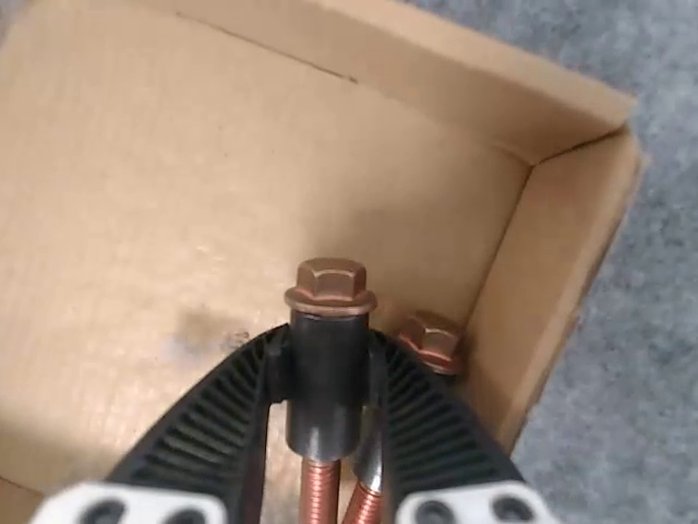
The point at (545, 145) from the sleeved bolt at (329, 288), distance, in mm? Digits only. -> 64
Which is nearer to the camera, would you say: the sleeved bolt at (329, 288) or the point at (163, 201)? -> sleeved bolt at (329, 288)
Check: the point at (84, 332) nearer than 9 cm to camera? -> No
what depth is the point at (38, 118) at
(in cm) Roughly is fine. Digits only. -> 14
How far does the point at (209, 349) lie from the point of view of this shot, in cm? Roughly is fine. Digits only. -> 14
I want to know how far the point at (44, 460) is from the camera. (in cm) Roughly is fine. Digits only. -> 15
